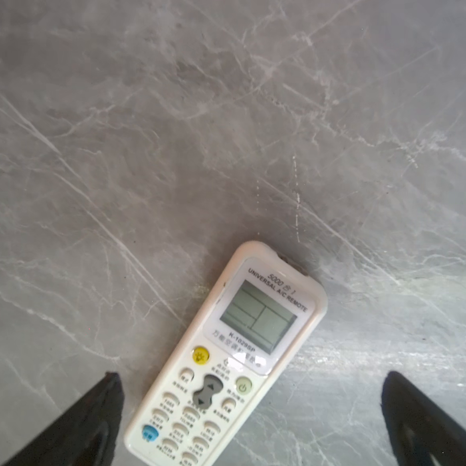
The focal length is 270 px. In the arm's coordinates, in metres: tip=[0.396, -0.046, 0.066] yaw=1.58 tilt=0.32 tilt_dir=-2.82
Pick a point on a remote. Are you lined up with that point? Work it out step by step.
Remote: at (264, 306)
Where the gripper would land: (258, 337)
Error right in the image: about 0.003 m
Error up in the image: about 0.014 m
Image right, in the arm's axes = (cos(yaw), sin(yaw)) = (cos(1.58), sin(1.58)) = (-0.009, 1.000)
Image up, in the arm's axes = (-sin(yaw), cos(yaw)) = (-1.000, -0.009)
Move = error right * image right + error up * image up = 0.003 * (-0.009, 1.000) + 0.014 * (-1.000, -0.009) = (-0.014, 0.003) m
New position = tip + move = (0.396, -0.046) + (-0.014, 0.003) = (0.382, -0.043) m
Length of the move = sqrt((-0.014)^2 + 0.003^2) = 0.014 m
Lined up (within 0.02 m)? 0.014 < 0.02, so yes
